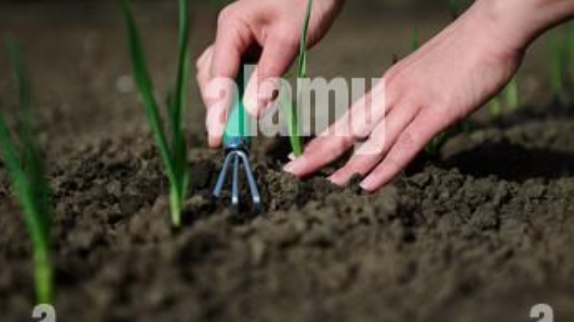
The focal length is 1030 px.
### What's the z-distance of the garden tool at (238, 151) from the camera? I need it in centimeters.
approximately 71cm

